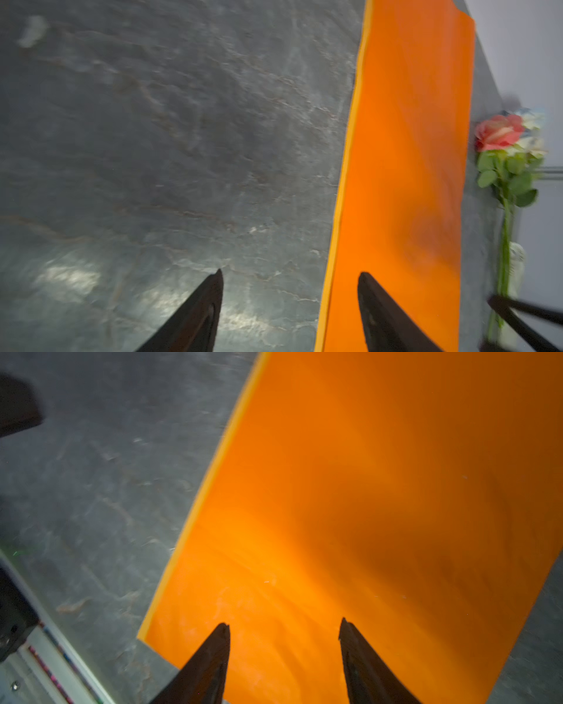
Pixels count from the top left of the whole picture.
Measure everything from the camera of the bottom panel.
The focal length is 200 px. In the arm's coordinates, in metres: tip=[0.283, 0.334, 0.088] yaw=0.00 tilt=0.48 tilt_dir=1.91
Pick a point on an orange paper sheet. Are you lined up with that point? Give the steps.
Orange paper sheet: at (365, 474)
Where the gripper would land: (297, 579)
Offset right in the picture ~ 0.059 m
Offset up in the picture ~ 0.089 m
Picture right, in the arm's axes = (cos(yaw), sin(yaw)) = (cos(0.00), sin(0.00)) = (1.000, 0.000)
Picture up, in the arm's axes = (-sin(yaw), cos(yaw)) = (0.000, 1.000)
Move = offset right * picture right + offset up * picture up = 0.059 * (1.000, 0.000) + 0.089 * (0.000, 1.000) = (0.059, 0.089) m
Goal = tip + move = (0.283, 0.334) + (0.059, 0.089) = (0.342, 0.423) m
Distance to move = sqrt(0.059**2 + 0.089**2) = 0.107 m
Lined up (within 0.02 m)? 0.107 >= 0.02, so no
